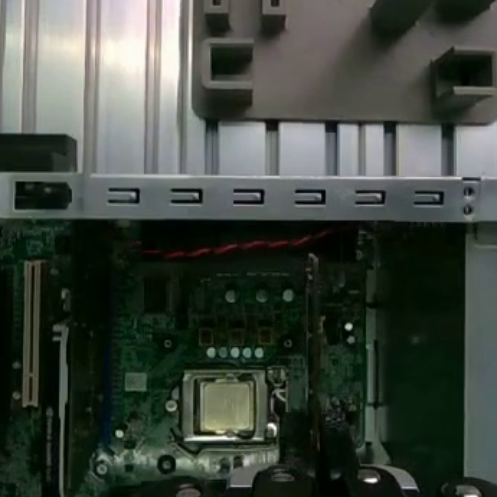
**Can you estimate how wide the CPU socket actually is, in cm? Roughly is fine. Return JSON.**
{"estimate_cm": 5}

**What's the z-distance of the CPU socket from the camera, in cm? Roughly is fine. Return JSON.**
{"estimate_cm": 35}

